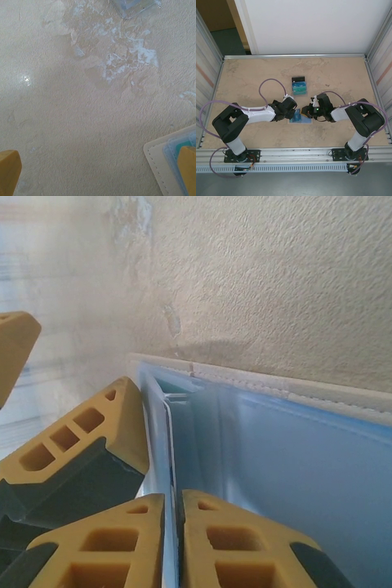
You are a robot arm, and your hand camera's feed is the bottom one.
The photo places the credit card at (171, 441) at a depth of 11.4 cm.
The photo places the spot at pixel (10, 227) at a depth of 42.0 cm.
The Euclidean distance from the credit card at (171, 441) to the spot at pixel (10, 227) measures 46.3 cm.
